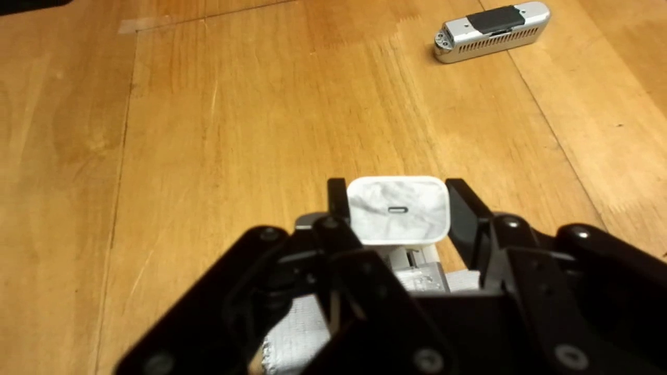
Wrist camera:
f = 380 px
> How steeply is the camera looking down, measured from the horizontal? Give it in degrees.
~61°
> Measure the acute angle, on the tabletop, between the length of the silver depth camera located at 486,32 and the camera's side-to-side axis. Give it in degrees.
~13°
